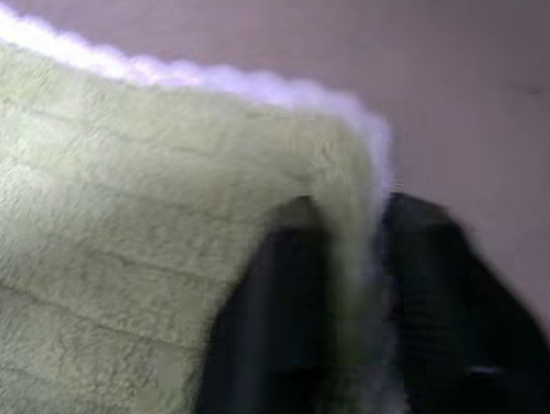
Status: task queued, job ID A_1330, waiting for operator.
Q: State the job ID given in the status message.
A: The job ID is A_1330.
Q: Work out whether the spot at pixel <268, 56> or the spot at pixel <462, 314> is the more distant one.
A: spot at pixel <268, 56>
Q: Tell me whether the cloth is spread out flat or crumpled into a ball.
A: The part of the cloth in view is spread out mostly flat.
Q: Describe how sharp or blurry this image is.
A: The image is quite blurry, with soft edges throughout.
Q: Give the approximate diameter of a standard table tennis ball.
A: About 40 mm
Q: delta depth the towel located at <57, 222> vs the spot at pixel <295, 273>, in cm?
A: 2.7
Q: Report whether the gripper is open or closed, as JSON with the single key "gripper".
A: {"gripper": "open"}
